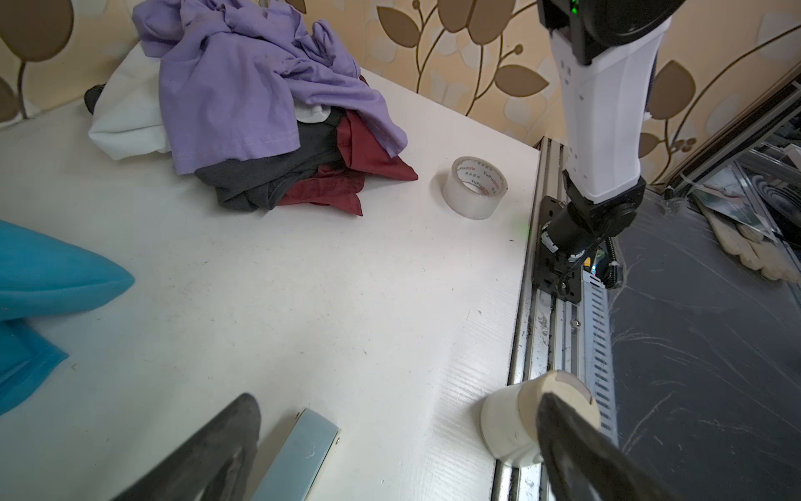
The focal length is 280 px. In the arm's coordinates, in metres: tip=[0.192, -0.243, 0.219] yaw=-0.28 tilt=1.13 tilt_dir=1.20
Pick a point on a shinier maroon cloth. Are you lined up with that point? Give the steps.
Shinier maroon cloth: at (332, 188)
Where the gripper would land if lowered straight down: (355, 456)
Offset right in the image ~ -0.061 m
Offset up in the image ~ 0.305 m
Image right, in the arm's axes = (cos(yaw), sin(yaw)) = (cos(-0.28), sin(-0.28)) = (0.961, -0.276)
Image up, in the arm's axes = (-sin(yaw), cos(yaw)) = (0.276, 0.961)
Move = offset right * image right + offset up * image up = -0.061 * (0.961, -0.276) + 0.305 * (0.276, 0.961) = (0.026, 0.310) m
New position = tip + move = (0.192, -0.243) + (0.026, 0.310) = (0.218, 0.067) m
Distance to move = sqrt(0.026**2 + 0.310**2) = 0.311 m
Lined up (within 0.02 m)? 0.311 >= 0.02, so no
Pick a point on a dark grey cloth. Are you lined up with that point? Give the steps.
Dark grey cloth: at (251, 185)
Where the gripper would land if lowered straight down: (355, 456)
Offset right in the image ~ -0.153 m
Offset up in the image ~ 0.258 m
Image right, in the arm's axes = (cos(yaw), sin(yaw)) = (cos(-0.28), sin(-0.28)) = (0.961, -0.276)
Image up, in the arm's axes = (-sin(yaw), cos(yaw)) = (0.276, 0.961)
Move = offset right * image right + offset up * image up = -0.153 * (0.961, -0.276) + 0.258 * (0.276, 0.961) = (-0.076, 0.290) m
New position = tip + move = (0.192, -0.243) + (-0.076, 0.290) = (0.116, 0.047) m
Distance to move = sqrt((-0.076)**2 + 0.290**2) = 0.300 m
Lined up (within 0.02 m)? 0.300 >= 0.02, so no
